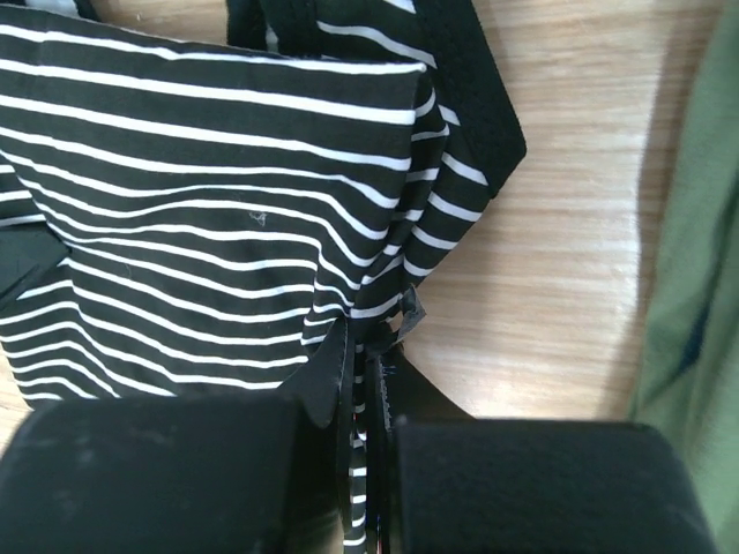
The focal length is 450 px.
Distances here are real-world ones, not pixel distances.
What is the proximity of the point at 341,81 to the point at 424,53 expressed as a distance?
0.020m

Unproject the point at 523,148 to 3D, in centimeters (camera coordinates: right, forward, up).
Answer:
(3.6, 10.7, 3.0)

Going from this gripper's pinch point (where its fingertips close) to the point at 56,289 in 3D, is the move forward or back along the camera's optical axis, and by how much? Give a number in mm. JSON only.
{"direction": "forward", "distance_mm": 27}

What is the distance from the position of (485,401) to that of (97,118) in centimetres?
14.5

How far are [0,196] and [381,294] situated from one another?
0.478ft

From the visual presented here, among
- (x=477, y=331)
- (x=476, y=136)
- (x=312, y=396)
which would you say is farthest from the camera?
(x=477, y=331)

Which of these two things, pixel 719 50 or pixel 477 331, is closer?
pixel 719 50

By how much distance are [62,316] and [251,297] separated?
0.092 m

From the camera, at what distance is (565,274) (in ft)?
0.417

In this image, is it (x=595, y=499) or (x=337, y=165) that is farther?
(x=337, y=165)

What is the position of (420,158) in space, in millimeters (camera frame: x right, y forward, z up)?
(12, 106, 28)

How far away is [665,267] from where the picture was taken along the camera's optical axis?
0.108 m

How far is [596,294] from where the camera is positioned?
0.416 feet

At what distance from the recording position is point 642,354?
12.7 cm

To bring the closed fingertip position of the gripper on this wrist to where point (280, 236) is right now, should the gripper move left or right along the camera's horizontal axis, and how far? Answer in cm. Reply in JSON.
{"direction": "left", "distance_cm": 2.4}

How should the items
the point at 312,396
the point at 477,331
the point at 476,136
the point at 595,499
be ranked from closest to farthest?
the point at 595,499 → the point at 312,396 → the point at 476,136 → the point at 477,331

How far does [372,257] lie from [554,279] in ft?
0.180

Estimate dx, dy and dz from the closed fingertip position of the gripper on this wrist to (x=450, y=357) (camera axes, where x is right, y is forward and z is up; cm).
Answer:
(2.9, 0.2, -0.9)

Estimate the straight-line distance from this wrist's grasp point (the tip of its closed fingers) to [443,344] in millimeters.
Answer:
27

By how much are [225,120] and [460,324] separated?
0.090 meters

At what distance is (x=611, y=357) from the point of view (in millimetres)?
133

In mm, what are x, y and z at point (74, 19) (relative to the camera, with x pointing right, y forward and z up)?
(-79, 119, 69)

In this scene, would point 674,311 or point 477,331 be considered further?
point 477,331

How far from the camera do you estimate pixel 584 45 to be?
0.338ft

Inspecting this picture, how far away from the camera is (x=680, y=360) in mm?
116

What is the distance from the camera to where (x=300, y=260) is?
0.137 metres

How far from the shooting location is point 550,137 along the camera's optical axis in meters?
0.114
